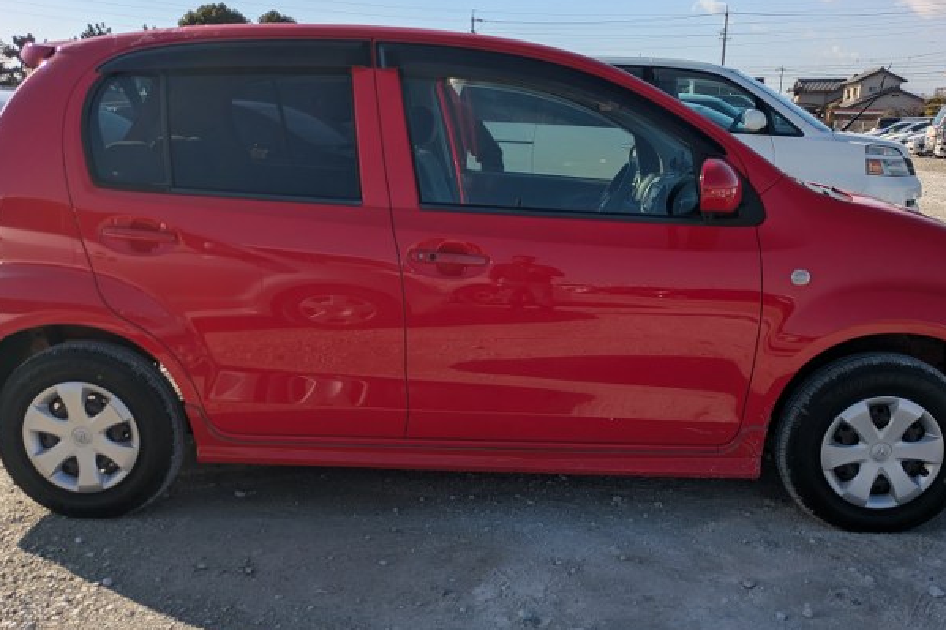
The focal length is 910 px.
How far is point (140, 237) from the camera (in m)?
2.63
